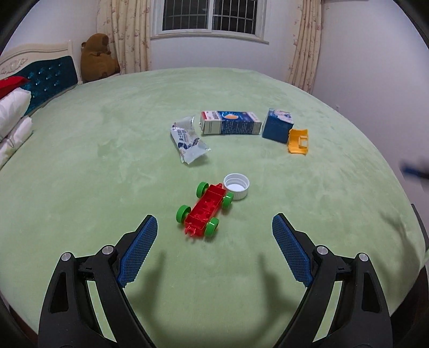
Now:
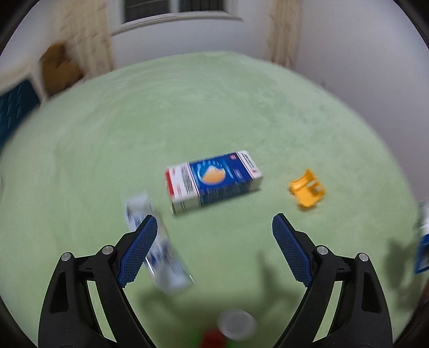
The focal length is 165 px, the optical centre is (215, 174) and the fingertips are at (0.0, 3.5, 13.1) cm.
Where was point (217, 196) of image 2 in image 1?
[231, 127]
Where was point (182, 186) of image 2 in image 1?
[211, 116]
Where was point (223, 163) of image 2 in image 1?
[237, 114]
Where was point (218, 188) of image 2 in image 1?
[233, 120]
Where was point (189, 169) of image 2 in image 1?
[216, 112]
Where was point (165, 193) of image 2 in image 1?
[200, 119]
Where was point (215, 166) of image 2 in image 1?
[233, 114]
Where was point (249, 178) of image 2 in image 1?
[252, 121]
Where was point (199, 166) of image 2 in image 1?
[223, 113]
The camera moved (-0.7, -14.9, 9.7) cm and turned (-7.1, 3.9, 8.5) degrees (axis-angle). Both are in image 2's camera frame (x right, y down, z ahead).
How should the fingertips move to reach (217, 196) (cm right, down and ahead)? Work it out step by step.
Match in image 1: (231, 127)
Lens distortion: small
Corrected for the turn = (231, 127) rotated by (7.1, -3.9, -8.5) degrees = (211, 103)
Parallax in y = 103 - 196 = -93 px
Pixels from centre = 103 - 174 = -71 px
Depth = (focal length * move down - pixels from centre * move ahead) / parallax = (165 * (-14.9) - (-71) * 9.7) / (-93) = (-2458.5 - (-688.7)) / (-93) = -1769.8 / (-93) = 19.0 cm
Right of the camera = (x - centre x) * depth / focal length = (217 - 215) * 19.0 / 165 = 0.2 cm
Down from the camera = (y - centre y) * depth / focal length = (196 - 174) * 19.0 / 165 = 2.5 cm
From the fingertips = (right, down, depth) - fingertips = (0.2, 2.5, 19.0) - (0.0, 3.5, 13.1) = (0.2, -1.0, 5.9) cm
Would the fingertips close on that exact spot? no
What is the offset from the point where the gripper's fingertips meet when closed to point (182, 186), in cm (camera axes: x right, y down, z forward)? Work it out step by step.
Match in image 1: (211, 116)
Lens distortion: small
Corrected for the turn = (211, 116) rotated by (7.1, -3.9, -8.5) degrees = (189, 94)
Parallax in y = 94 - 186 = -92 px
Pixels from centre = 94 - 174 = -80 px
Depth = (focal length * move down - pixels from centre * move ahead) / parallax = (165 * (-14.9) - (-80) * 9.7) / (-92) = (-2458.5 - (-776)) / (-92) = -1682.5 / (-92) = 18.3 cm
Right of the camera = (x - centre x) * depth / focal length = (182 - 215) * 18.3 / 165 = -3.7 cm
Down from the camera = (y - centre y) * depth / focal length = (186 - 174) * 18.3 / 165 = 1.3 cm
From the fingertips = (right, down, depth) - fingertips = (-3.7, 1.3, 18.3) - (0.0, 3.5, 13.1) = (-3.7, -2.2, 5.2) cm
Would the fingertips close on that exact spot? no
